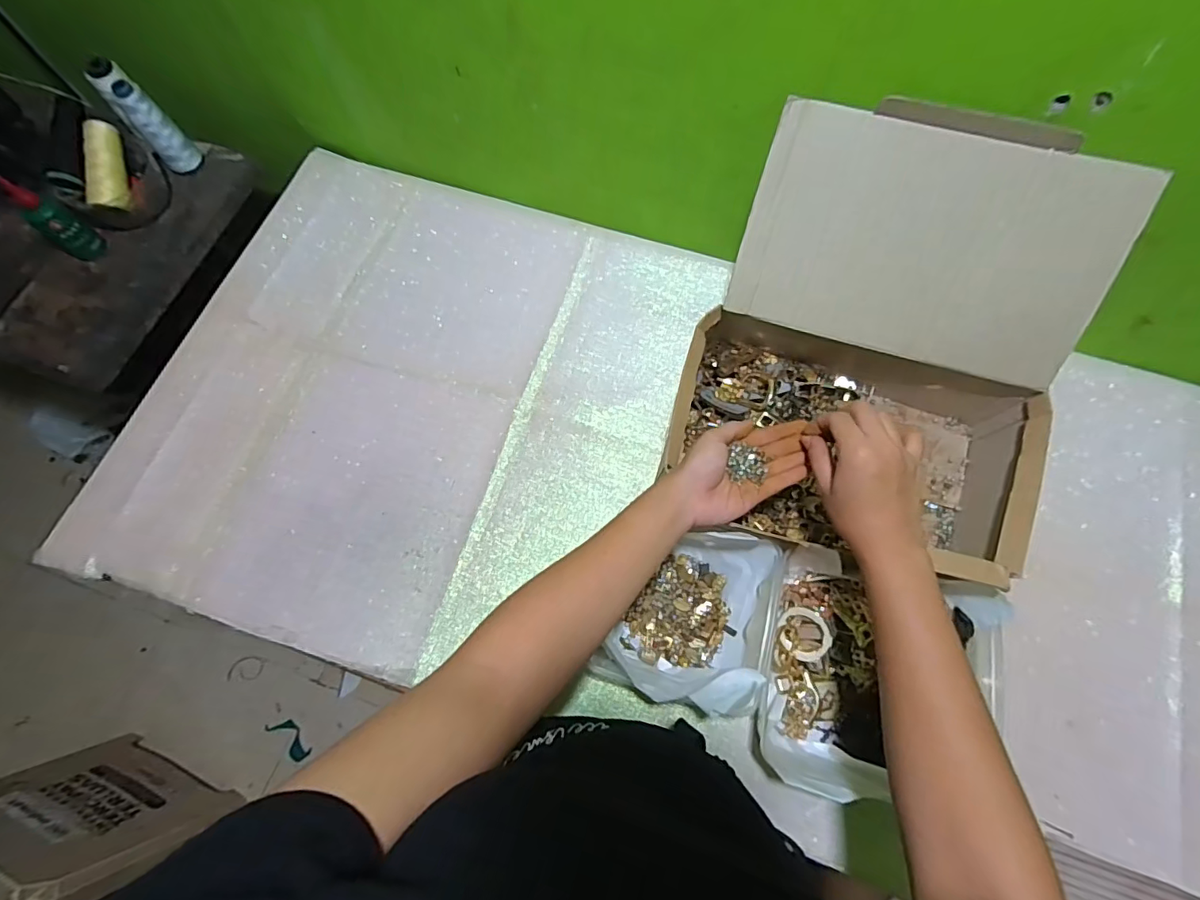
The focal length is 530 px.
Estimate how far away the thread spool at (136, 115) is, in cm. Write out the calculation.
Endpoints: (89, 60), (196, 170)
Real size ≈ 20.3 cm
Size in pixels = √((196 − 89)² + (170 − 60)²) = 153 px
Distance = focal length × real size / size in pixels = 530 × 20.3 / 153 = 70.3 cm
